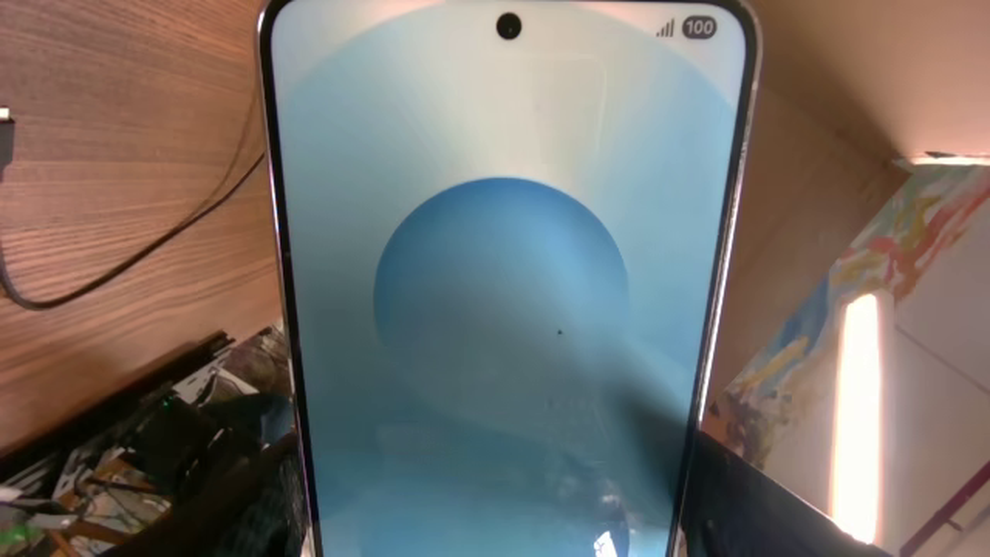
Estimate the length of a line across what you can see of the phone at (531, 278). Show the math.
Physical size ≈ 6.5 cm
Edge pixels: (282, 278), (723, 278)
Size in the image = 723 - 282 = 441 px
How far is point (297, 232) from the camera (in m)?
0.071
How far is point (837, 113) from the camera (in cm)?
78.9
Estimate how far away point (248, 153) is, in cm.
43.5
